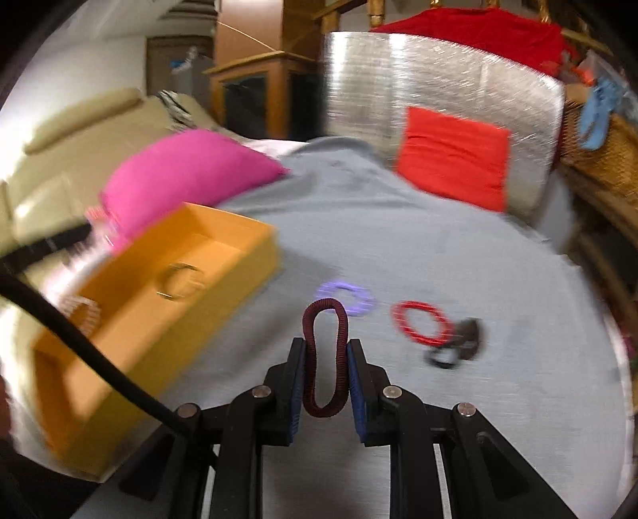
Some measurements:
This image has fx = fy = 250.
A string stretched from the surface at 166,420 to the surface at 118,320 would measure thirty centimetres.
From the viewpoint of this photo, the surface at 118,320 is twenty-four centimetres away.
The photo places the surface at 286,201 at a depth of forty-nine centimetres.
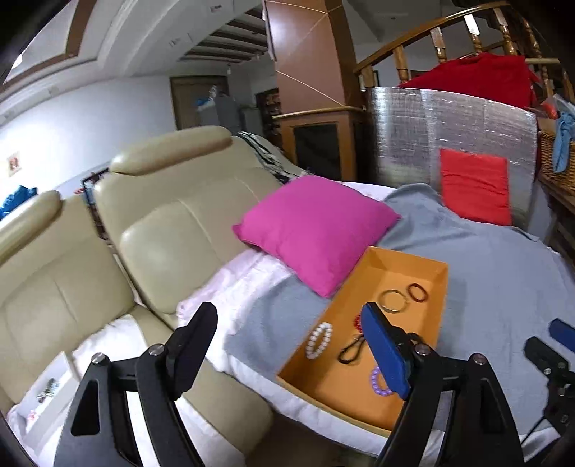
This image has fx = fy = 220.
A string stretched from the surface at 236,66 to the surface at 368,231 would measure five hundred eighty-seven centimetres.
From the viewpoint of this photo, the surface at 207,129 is seventy-six centimetres away.
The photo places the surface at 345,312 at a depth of forty-two centimetres.
